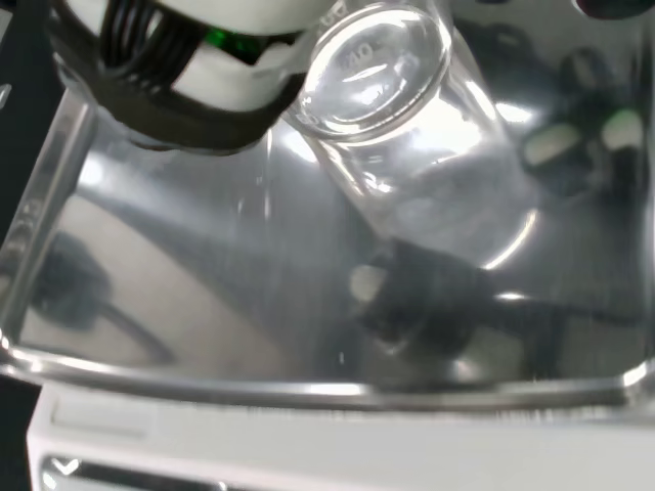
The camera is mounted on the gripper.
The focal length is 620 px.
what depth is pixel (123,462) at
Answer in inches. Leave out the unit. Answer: 7
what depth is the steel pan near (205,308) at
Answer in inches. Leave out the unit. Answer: 6
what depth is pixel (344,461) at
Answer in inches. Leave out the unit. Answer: 5
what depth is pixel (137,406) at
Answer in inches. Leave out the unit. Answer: 7
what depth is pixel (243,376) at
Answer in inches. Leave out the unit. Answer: 6
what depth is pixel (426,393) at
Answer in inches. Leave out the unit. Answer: 5
